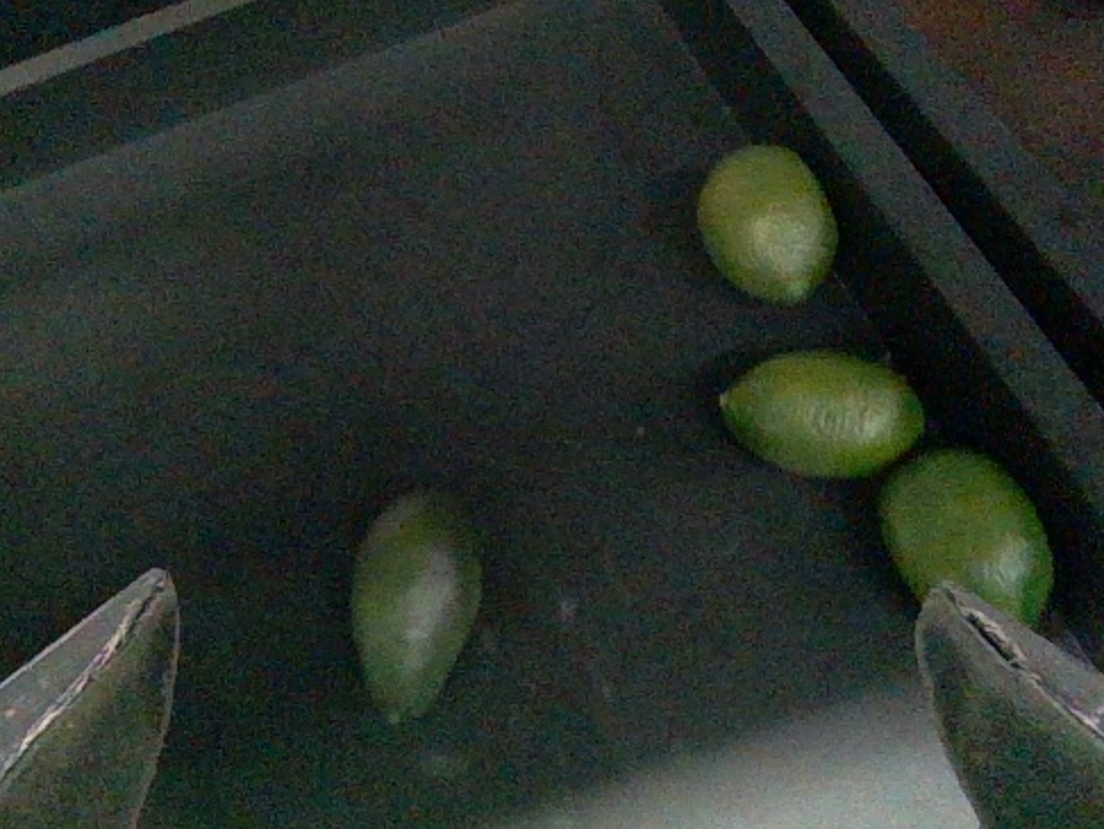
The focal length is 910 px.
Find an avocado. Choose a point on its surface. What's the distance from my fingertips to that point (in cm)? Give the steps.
Where the fingertips would meet: pixel (544, 611), depth ≈ 10.0 cm
Avocado: pixel (766, 223), depth ≈ 43.2 cm
Forward = object depth - fingertip depth = 43.2 - 10.0 = 33.2 cm
Right of the fingertips ≈ 13.3 cm
Down from the fingertips ≈ -11.1 cm
Distance = √(forward² + right² + down²) = √(33.2² + 13.3² + (-11.1)²) = 37.4 cm
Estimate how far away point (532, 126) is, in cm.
58.8
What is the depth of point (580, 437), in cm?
46.0
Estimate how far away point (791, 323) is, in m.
0.46
